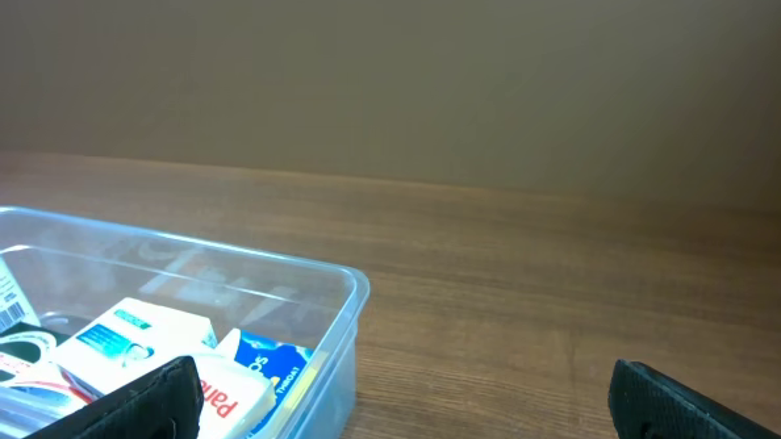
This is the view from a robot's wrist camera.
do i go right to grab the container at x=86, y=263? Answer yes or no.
No

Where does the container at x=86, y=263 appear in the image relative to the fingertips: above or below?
Above

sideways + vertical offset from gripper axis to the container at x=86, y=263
Left 0.262m, down 0.096m

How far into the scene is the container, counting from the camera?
Approx. 0.333m

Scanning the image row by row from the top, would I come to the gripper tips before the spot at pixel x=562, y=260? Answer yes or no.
No

